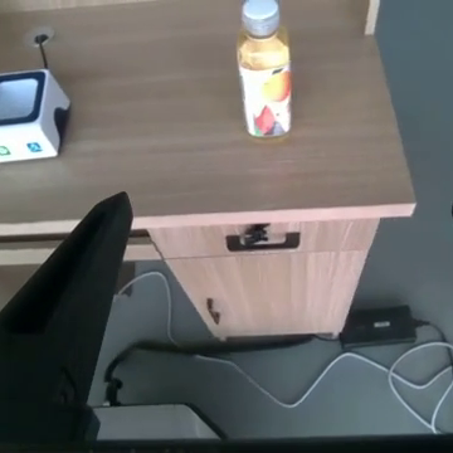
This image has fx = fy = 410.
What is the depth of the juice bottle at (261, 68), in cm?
48.4
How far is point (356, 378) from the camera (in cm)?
110.4
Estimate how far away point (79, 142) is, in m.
0.595
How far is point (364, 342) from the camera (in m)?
1.137
